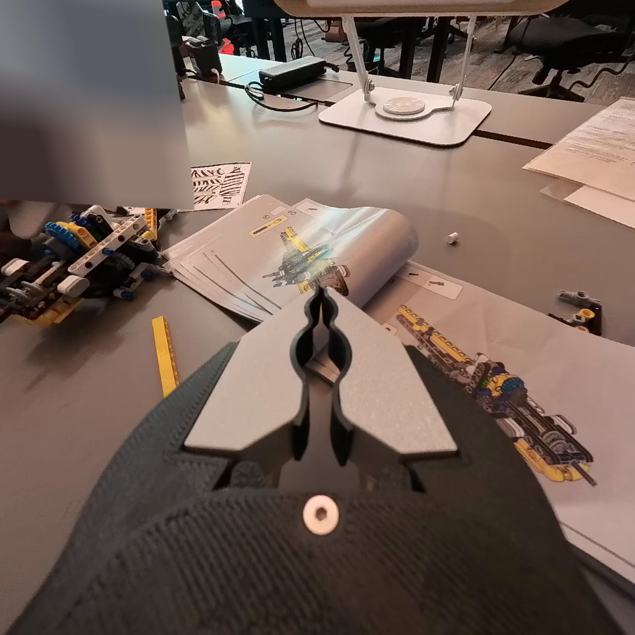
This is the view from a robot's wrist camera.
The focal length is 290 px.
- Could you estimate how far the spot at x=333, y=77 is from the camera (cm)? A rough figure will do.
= 57
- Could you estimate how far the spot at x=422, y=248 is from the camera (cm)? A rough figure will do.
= 26
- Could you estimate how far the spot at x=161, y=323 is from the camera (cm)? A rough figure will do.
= 22
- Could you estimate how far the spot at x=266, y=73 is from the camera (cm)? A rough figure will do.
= 54
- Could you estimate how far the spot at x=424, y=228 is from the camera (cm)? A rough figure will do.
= 27
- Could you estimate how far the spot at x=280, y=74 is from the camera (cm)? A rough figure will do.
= 54
